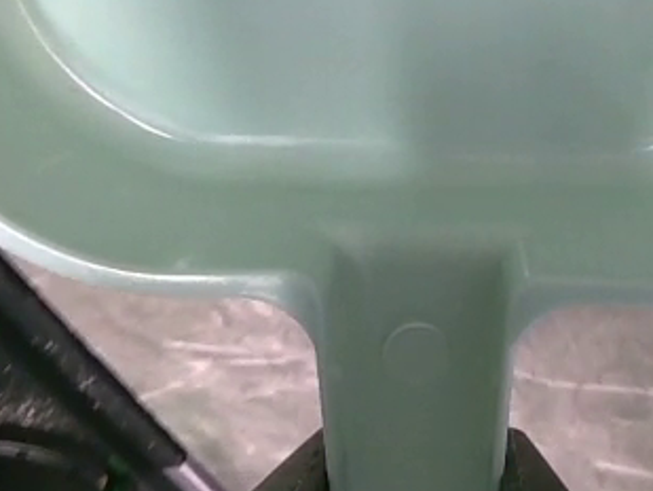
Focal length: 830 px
### What's the camera's distance to the point at [62, 439]?
around 27.8 cm

### How far is the point at [372, 64] from me, looking through this camera?
around 12.6 cm

### From the camera, how far is the point at [9, 106]?
around 12.9 cm

### What's the z-distance of the point at [457, 246] from the camera?
around 10.8 cm

